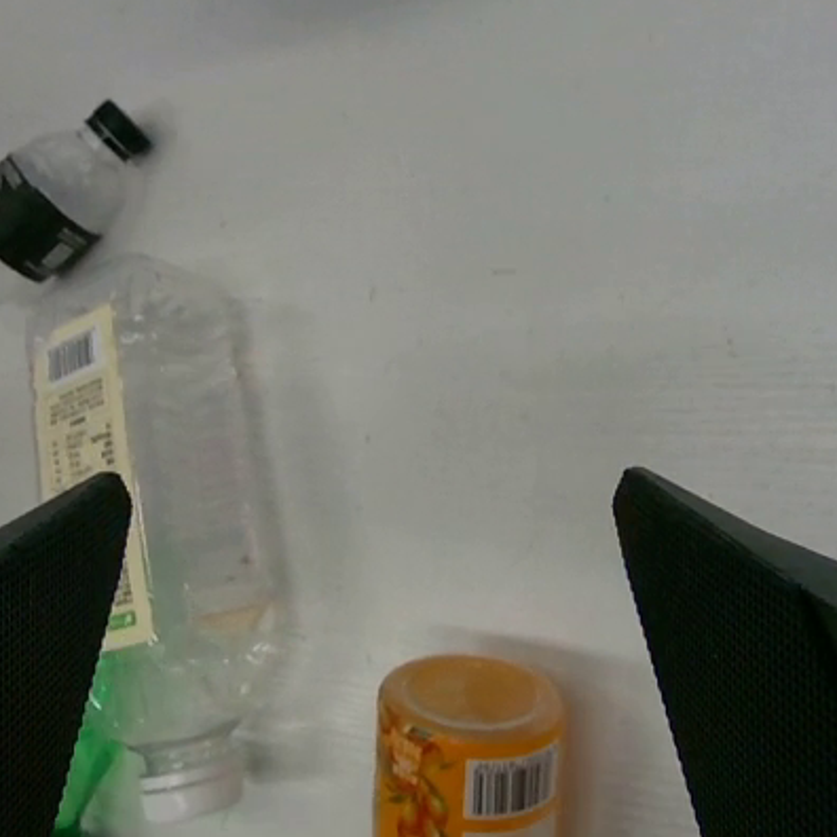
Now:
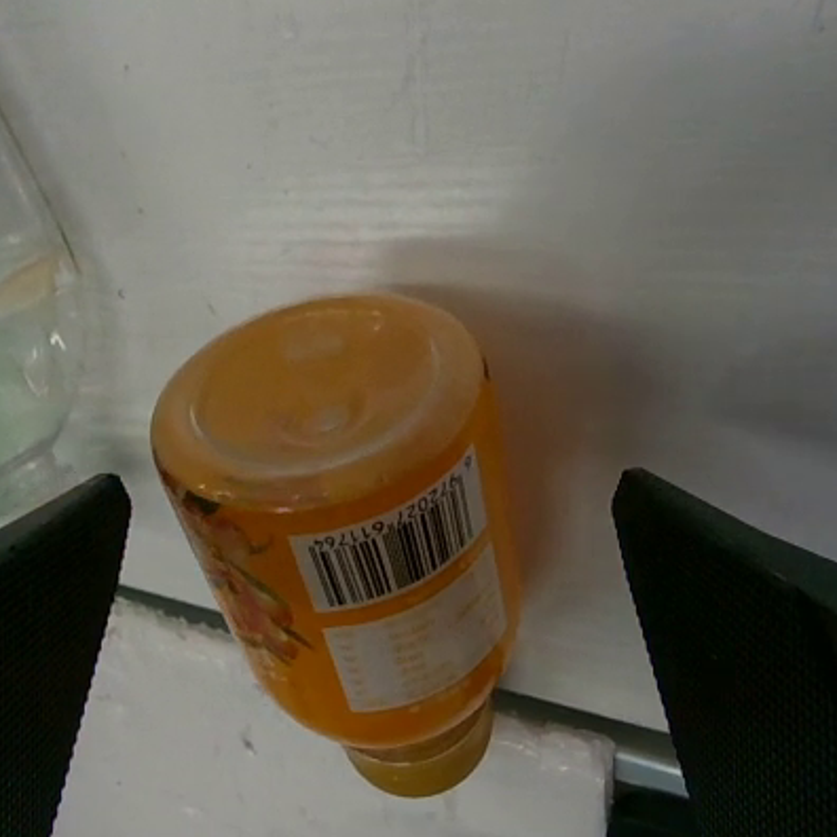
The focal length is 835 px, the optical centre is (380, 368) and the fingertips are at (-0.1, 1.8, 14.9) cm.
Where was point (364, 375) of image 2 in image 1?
[504, 695]
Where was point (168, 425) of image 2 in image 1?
[396, 694]
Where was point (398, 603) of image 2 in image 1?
[507, 823]
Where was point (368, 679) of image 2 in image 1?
out of view
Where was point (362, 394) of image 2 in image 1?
[505, 703]
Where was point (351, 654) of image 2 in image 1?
out of view
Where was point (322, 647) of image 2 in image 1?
out of view
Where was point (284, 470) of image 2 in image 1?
[471, 728]
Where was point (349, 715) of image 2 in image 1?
out of view
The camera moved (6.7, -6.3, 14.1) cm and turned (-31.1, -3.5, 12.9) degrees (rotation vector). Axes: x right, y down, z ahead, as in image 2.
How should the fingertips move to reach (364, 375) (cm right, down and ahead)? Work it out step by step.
Same point in image 1: (504, 695)
Lens distortion: small
With the camera's turn undone = (504, 695) rotated by (31.1, 3.5, -12.9) degrees = (567, 189)
Parallax in x = 567 − 364 = 203 px
Pixels from centre = 567 − 380 = 187 px
Depth = (focal length × move right − pixels from centre × move ahead) ÷ parallax = (835 × 6.7 − 187 × 14.1) ÷ 203 = (5594.5 − 2636.7) ÷ 203 = 2957.8 ÷ 203 = 14.6 cm
Right of the camera = (x − centre x) × depth ÷ focal length = (364 − 380) × 14.6 ÷ 835 = -0.3 cm
Down from the camera = (y − centre y) × depth ÷ focal length = (375 − 368) × 14.6 ÷ 835 = 0.1 cm
From the fingertips = (right, down, depth) − fingertips = (-0.3, 0.1, 14.6) − (-0.1, 1.8, 14.9) = (-0.2, -1.7, -0.3) cm
Is that point where the fingertips would close? maybe
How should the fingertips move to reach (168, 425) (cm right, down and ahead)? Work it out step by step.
Same point in image 1: (396, 694)
Lens distortion: small
With the camera's turn undone = (396, 694) rotated by (31.1, 3.5, -12.9) degrees = (464, 211)
Parallax in x = 464 − 168 = 296 px
Pixels from centre = 464 − 380 = 84 px
Depth = (focal length × move right − pixels from centre × move ahead) ÷ parallax = (835 × 6.7 − 84 × 14.1) ÷ 296 = (5594.5 − 1184.4) ÷ 296 = 4410.1 ÷ 296 = 14.9 cm
Right of the camera = (x − centre x) × depth ÷ focal length = (168 − 380) × 14.9 ÷ 835 = -3.8 cm
Down from the camera = (y − centre y) × depth ÷ focal length = (425 − 368) × 14.9 ÷ 835 = 1.0 cm
From the fingertips = (right, down, depth) − fingertips = (-3.8, 1.0, 14.9) − (-0.1, 1.8, 14.9) = (-3.7, -0.8, 0.0) cm
Is that point where the fingertips would close? maybe
